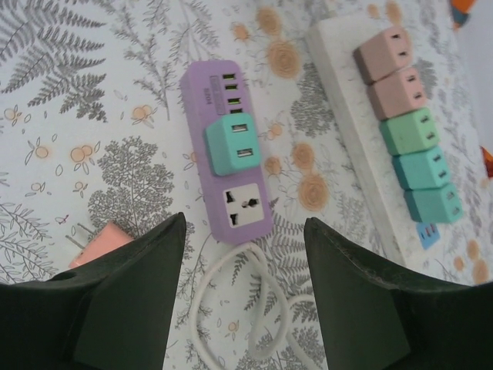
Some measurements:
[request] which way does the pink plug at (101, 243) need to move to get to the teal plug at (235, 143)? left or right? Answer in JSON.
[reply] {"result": "right"}
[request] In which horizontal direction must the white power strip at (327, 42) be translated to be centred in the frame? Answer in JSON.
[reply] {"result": "left"}
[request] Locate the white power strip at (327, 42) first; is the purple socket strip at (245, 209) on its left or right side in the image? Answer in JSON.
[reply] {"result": "left"}
